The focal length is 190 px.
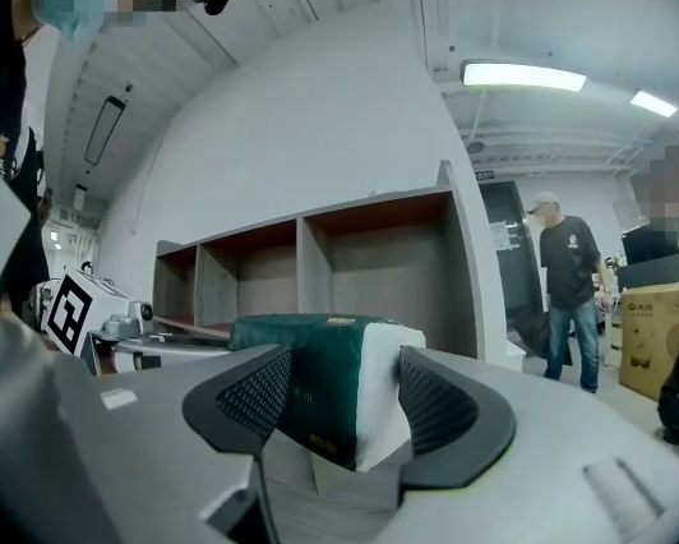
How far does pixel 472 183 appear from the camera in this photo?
1.120ft

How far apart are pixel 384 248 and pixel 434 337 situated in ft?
0.675

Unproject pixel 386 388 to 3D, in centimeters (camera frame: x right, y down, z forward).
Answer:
(2.4, 6.3, 9.4)

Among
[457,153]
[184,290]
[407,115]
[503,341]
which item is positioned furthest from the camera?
[184,290]

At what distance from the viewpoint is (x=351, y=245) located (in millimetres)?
422

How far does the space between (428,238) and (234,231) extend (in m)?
0.405

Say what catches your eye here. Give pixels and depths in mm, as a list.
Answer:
- pack [310,382]: 95 mm

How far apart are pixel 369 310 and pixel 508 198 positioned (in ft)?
12.491

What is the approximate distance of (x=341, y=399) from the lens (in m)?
0.085

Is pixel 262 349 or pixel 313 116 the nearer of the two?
pixel 262 349

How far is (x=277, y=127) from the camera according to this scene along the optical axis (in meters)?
0.563

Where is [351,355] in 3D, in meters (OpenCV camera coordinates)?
(0.005, 0.038, 0.085)

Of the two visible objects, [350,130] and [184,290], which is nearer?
[350,130]

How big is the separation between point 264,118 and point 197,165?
42.6 cm

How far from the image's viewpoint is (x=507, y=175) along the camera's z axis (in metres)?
2.441

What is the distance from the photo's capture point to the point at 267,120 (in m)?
0.592

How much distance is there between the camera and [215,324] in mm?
440

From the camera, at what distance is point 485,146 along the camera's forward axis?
194.6 centimetres
